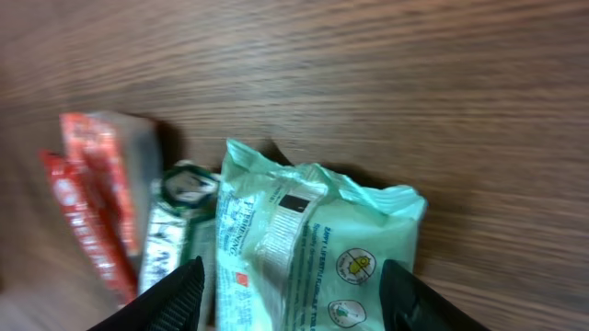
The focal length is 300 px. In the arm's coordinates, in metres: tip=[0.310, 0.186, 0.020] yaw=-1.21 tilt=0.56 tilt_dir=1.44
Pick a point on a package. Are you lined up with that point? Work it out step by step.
Package: at (80, 201)
Spot straight below the gripper: (293, 271)
Error right in the picture ≈ -0.121 m
Error up in the picture ≈ 0.005 m
Picture right, in the arm's axes = (cos(yaw), sin(yaw)) = (cos(-1.21), sin(-1.21)) = (0.353, -0.936)
Picture up, in the arm's axes = (-sin(yaw), cos(yaw)) = (0.936, 0.353)
Move = error right · picture right + error up · picture up = -0.121 · (0.353, -0.936) + 0.005 · (0.936, 0.353) = (-0.038, 0.115) m
Target = tip + move = (0.310, 0.186) + (-0.038, 0.115) = (0.272, 0.301) m
Distance to move = √((-0.038)² + 0.115²) = 0.121 m
Lined up (within 0.02 m)? 0.121 ≥ 0.02, so no
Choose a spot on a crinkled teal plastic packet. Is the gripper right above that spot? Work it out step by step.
Crinkled teal plastic packet: at (311, 229)
Spot straight below the gripper: (293, 271)
Error right in the picture ≈ 0.004 m
Error up in the picture ≈ 0.013 m
Picture right, in the arm's axes = (cos(yaw), sin(yaw)) = (cos(-1.21), sin(-1.21)) = (0.353, -0.936)
Picture up, in the arm's axes = (-sin(yaw), cos(yaw)) = (0.936, 0.353)
Move = error right · picture right + error up · picture up = 0.004 · (0.353, -0.936) + 0.013 · (0.936, 0.353) = (0.014, 0.001) m
Target = tip + move = (0.310, 0.186) + (0.014, 0.001) = (0.324, 0.187) m
Distance to move = √(0.014² + 0.001²) = 0.014 m
Lined up (within 0.02 m)? 0.014 < 0.02, so yes
